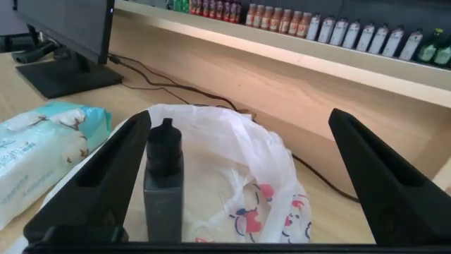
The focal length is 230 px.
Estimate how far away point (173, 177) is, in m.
0.167
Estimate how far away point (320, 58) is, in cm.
38.5
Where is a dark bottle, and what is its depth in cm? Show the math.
Pixel: (163, 176)
Edges: (144, 180), (182, 180)
Size in the image = 182 - 144 = 38 px
Physical size ≈ 2.7 cm
Depth = focal length * physical size / size in the image = 230 * 2.7 / 38 = 16.3 cm
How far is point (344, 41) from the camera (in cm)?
159.9
